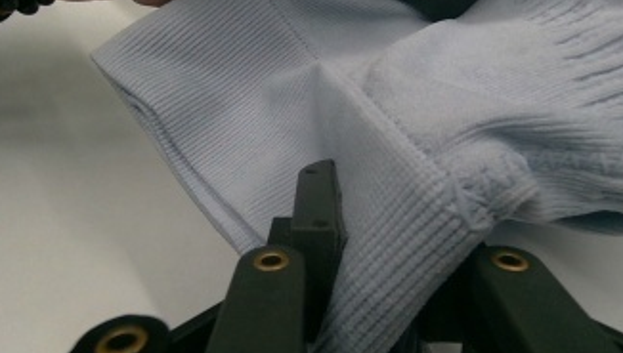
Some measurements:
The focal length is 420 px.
- Along the viewing direction, how far away is the spot at <396, 119> (m)? Round it. Answer in JSON.
- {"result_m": 0.08}
- Which is nearer in depth, the spot at <54, 123> or the spot at <130, 75>? Answer in JSON.
- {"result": "spot at <130, 75>"}
- In this image, is the spot at <274, 73> over 0.08 m away from the camera? Answer in JSON.
- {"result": true}
- Which is more close to camera, the spot at <266, 153> or the spot at <73, 161>? Answer in JSON.
- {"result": "spot at <266, 153>"}
- From this vantage point, how far off is the spot at <281, 327> (m)? Round it. Answer in JSON.
- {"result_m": 0.06}
